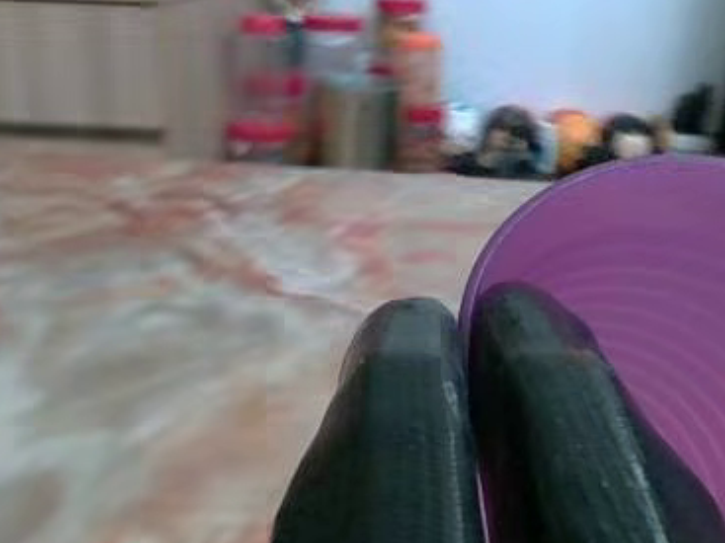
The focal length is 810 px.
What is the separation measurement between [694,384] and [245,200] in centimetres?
66.8

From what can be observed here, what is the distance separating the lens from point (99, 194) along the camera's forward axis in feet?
2.54

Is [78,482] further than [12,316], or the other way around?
[12,316]

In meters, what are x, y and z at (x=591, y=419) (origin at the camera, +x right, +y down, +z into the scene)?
(0.019, 0.012, 0.066)

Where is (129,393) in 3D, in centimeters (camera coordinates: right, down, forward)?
(-12.7, 6.7, 43.8)

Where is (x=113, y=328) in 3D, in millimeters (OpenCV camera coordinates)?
(-156, 36, 506)

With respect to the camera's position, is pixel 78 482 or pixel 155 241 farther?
pixel 155 241

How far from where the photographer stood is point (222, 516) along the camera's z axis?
348 mm

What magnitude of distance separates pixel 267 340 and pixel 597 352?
42.7 cm

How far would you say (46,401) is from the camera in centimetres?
42.8

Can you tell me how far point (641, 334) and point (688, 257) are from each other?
1.5cm

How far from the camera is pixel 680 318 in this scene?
0.413 ft

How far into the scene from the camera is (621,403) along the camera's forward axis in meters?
0.07

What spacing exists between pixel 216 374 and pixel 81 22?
2.214 ft

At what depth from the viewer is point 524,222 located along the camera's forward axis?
4.30 inches

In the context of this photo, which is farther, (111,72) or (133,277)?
(111,72)

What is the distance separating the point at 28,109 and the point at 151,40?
0.628 feet

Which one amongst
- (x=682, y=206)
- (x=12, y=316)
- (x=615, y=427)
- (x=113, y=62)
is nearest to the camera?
(x=615, y=427)

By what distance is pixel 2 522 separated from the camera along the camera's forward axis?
1.125 feet

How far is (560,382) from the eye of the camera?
71mm

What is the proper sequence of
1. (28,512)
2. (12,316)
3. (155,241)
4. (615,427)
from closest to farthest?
(615,427)
(28,512)
(12,316)
(155,241)

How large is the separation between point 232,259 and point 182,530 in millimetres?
303

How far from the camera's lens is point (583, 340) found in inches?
3.20
